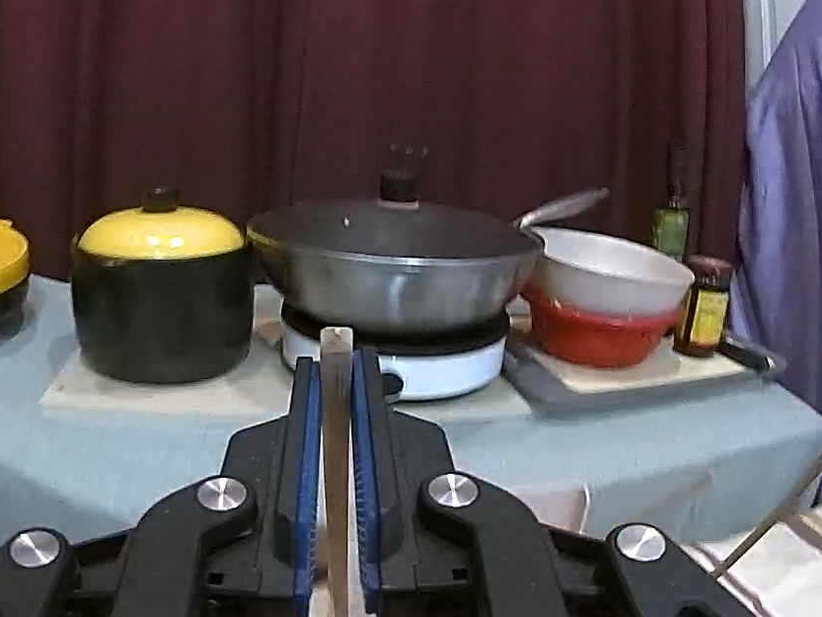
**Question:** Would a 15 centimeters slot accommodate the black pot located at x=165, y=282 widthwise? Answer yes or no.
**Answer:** No.

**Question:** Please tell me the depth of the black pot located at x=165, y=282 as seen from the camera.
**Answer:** 0.590 meters.

